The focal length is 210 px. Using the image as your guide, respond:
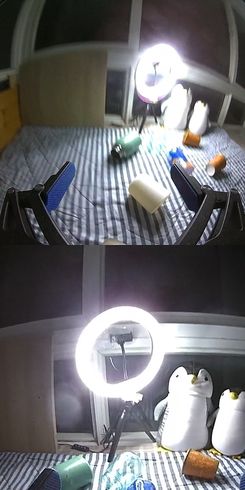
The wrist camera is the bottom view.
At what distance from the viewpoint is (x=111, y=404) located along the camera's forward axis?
0.77 m

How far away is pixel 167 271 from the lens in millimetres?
706

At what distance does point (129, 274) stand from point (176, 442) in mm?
590

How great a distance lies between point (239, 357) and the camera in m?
0.71

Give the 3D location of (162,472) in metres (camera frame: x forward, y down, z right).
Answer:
(0.510, 0.274, 0.103)

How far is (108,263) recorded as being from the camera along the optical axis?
0.72 meters

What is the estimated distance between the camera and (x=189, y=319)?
702 millimetres

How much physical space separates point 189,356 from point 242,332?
20.9cm

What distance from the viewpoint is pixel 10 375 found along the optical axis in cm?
68.3

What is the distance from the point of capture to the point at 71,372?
77.2 centimetres

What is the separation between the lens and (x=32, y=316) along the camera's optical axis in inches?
28.83

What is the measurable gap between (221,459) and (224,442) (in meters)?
0.05

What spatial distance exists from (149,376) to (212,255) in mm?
527

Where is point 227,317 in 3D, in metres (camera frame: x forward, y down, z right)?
(0.689, -0.192, 0.362)

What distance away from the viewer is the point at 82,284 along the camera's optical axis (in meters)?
0.69

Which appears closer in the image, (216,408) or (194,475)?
(194,475)

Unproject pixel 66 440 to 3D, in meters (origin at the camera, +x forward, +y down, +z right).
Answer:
(0.767, 0.270, -0.219)

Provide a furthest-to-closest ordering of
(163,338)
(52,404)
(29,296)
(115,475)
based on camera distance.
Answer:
(29,296)
(52,404)
(163,338)
(115,475)

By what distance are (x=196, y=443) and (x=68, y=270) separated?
2.398 ft

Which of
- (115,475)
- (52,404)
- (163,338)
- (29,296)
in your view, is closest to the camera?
(115,475)

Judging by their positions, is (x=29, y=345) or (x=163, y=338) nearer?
(x=163, y=338)

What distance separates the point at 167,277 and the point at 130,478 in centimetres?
64.7

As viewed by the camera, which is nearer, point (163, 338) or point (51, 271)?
point (163, 338)
